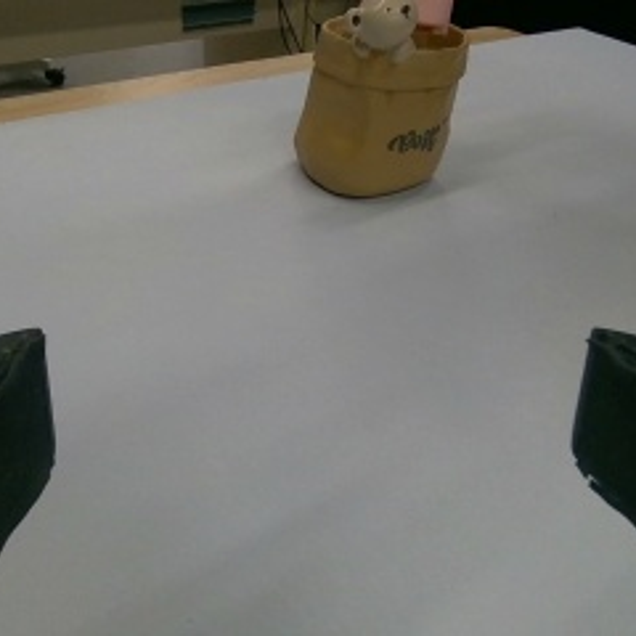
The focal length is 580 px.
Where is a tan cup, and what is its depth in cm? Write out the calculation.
Pixel: (372, 131)
Edges: (308, 89), (448, 123)
Span in pixels = √((448 − 308)² + (123 − 89)²) = 144 px
True span ≈ 7.5 cm
Distance from the camera = focal length × true span ÷ span in pixels = 580 × 7.5 ÷ 144 = 30.2 cm
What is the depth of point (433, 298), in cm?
25.4
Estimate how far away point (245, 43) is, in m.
1.717
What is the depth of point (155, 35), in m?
1.458
